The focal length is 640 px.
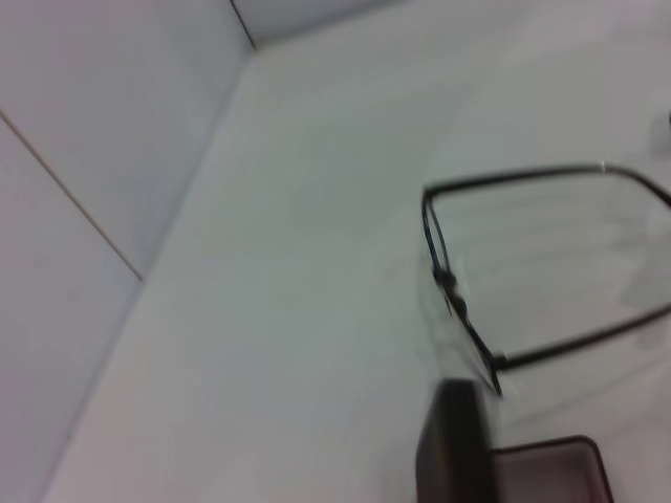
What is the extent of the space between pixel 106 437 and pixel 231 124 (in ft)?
1.172

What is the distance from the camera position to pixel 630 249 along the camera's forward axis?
367mm

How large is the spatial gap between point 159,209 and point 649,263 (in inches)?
15.15

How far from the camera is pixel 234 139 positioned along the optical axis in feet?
2.094

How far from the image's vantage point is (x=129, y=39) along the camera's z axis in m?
0.557

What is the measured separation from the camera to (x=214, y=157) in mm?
627

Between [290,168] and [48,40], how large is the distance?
0.692ft

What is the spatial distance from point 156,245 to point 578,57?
38.1 cm

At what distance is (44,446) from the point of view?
41.0 cm

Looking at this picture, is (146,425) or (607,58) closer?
(146,425)

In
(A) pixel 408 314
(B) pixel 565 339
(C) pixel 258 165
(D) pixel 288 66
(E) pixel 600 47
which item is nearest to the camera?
(B) pixel 565 339

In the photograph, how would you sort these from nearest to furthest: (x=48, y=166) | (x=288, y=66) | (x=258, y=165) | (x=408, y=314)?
(x=408, y=314)
(x=48, y=166)
(x=258, y=165)
(x=288, y=66)

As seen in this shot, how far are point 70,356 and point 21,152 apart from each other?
0.141m

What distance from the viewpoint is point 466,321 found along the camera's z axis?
37.6cm

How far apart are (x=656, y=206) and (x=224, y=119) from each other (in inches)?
17.22

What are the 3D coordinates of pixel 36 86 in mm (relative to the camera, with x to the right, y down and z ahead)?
(-203, -118, 449)

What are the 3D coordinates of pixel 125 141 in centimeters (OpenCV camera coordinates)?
(-16.7, -9.3, 52.9)

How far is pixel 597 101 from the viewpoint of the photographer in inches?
18.61

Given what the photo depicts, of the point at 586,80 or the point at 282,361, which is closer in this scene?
the point at 282,361

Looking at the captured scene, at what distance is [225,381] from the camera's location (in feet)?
1.358

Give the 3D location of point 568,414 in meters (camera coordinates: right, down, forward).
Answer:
(0.117, 0.078, 0.313)

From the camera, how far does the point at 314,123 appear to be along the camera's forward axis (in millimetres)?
607

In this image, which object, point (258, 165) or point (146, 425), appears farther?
point (258, 165)
